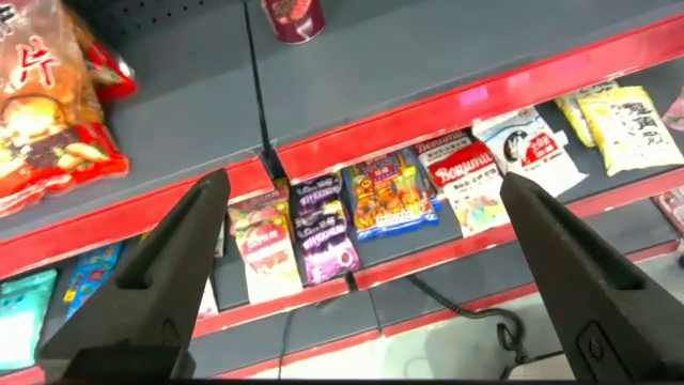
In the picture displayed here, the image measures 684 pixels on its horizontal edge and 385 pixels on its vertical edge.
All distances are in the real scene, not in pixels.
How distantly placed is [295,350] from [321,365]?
0.09 m

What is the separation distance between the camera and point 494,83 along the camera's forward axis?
32.9 cm

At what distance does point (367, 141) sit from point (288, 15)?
0.586ft

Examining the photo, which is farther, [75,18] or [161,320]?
[75,18]

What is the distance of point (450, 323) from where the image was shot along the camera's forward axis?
1.05 m

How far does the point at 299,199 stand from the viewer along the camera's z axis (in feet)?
2.60

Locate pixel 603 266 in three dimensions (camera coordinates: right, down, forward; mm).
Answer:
(66, 17, 88)

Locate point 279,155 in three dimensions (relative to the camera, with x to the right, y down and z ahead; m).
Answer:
(-0.061, -0.043, 0.347)

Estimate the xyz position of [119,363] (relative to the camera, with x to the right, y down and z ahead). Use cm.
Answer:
(-3.9, 2.8, 6.1)

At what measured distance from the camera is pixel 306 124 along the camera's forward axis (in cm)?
34.6

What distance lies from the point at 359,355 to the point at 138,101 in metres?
0.91

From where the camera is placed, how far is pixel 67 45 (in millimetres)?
396

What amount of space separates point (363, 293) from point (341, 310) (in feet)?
0.28

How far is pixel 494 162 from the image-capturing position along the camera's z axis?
2.291 ft

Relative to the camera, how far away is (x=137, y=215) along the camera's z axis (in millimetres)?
373

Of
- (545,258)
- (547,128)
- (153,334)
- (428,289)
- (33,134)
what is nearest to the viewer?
(153,334)

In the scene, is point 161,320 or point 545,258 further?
point 545,258

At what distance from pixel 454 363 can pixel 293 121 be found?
37.19 inches

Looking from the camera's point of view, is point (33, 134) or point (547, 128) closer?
point (33, 134)

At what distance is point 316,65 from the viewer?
39.2 cm

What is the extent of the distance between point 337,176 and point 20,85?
0.54 meters

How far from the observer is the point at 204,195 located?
0.345 feet

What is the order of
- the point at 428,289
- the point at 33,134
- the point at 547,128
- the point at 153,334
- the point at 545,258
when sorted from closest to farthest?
the point at 153,334, the point at 545,258, the point at 33,134, the point at 547,128, the point at 428,289
